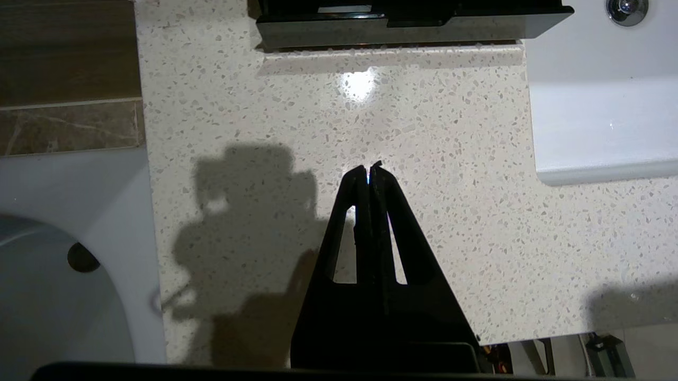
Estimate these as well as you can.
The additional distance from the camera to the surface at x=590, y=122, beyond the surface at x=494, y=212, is 15 cm.
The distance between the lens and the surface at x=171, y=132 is 27 cm.
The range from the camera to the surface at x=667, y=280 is 30 cm.
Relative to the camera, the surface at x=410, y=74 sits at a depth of 28 cm.
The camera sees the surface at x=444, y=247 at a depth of 28 cm.
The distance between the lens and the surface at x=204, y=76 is 27 cm.
